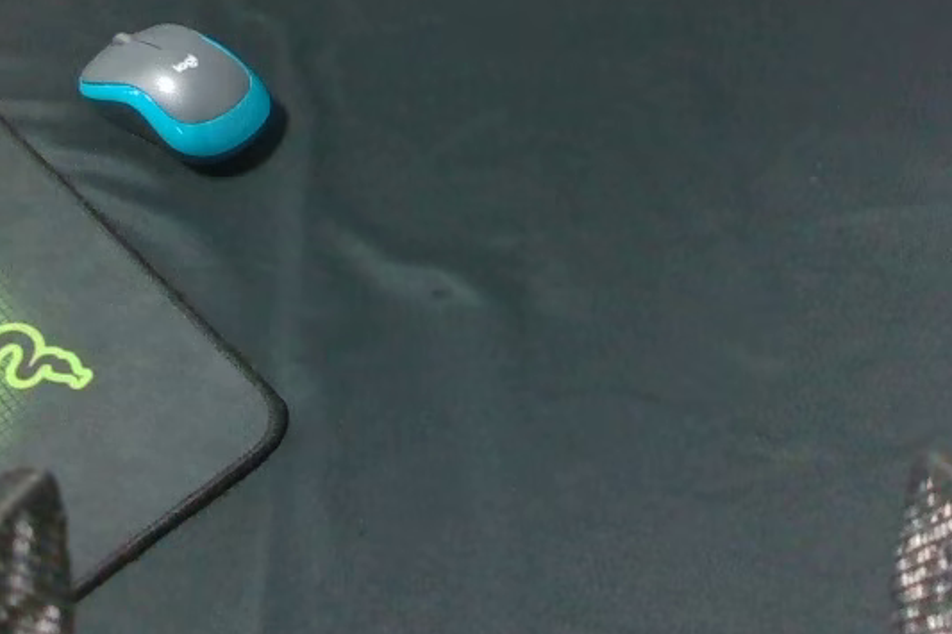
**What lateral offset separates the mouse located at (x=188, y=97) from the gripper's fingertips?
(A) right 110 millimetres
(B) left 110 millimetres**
(B)

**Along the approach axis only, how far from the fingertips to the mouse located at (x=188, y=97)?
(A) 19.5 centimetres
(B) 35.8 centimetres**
(B)

